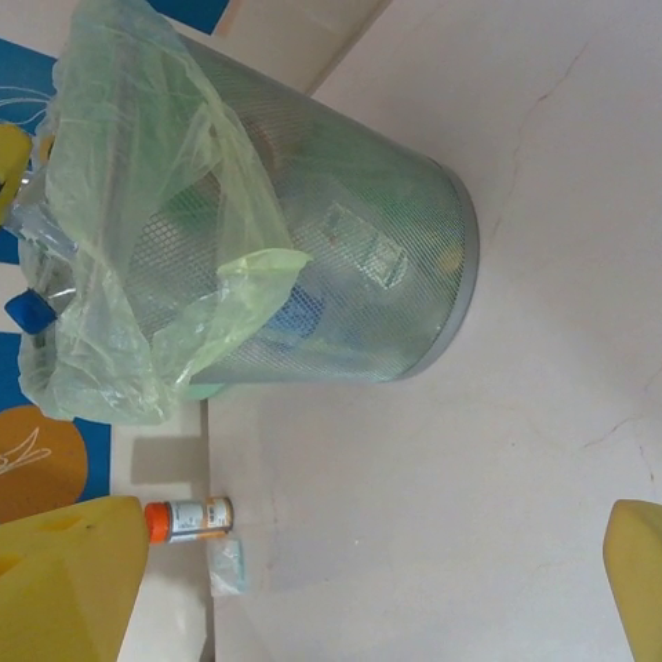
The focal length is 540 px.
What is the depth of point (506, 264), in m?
0.416
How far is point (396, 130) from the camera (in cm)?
54.3
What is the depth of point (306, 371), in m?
0.407
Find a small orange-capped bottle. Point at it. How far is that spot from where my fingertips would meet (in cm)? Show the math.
Where the fingertips would meet: pixel (376, 524), depth ≈ 9.4 cm
Small orange-capped bottle: pixel (173, 520), depth ≈ 69.0 cm
Forward = object depth − fingertip depth = 69.0 − 9.4 = 59.6 cm
Right of the fingertips ≈ -25.1 cm
Down from the fingertips ≈ 20.9 cm
Distance = √(forward² + right² + down²) = √(59.6² + (-25.1)² + 20.9²) = 68.0 cm
